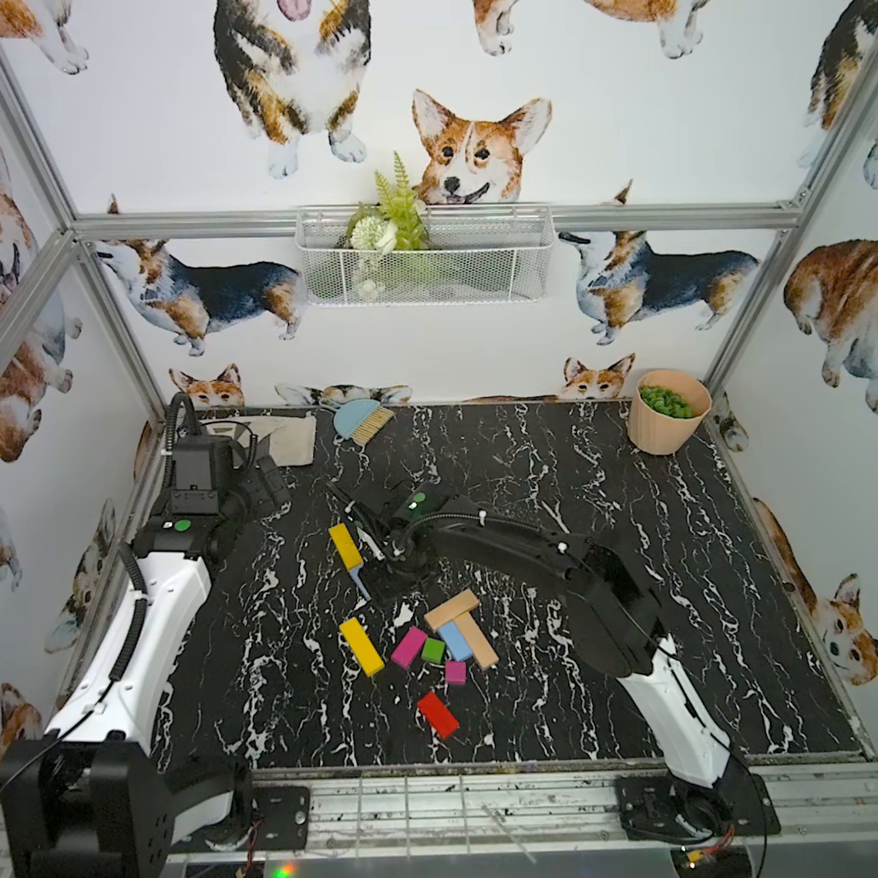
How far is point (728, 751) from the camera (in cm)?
65.6
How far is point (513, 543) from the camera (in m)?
0.616
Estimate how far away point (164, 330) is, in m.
1.118
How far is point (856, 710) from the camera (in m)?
0.888
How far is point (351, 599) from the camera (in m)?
0.956
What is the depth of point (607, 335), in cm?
116.0
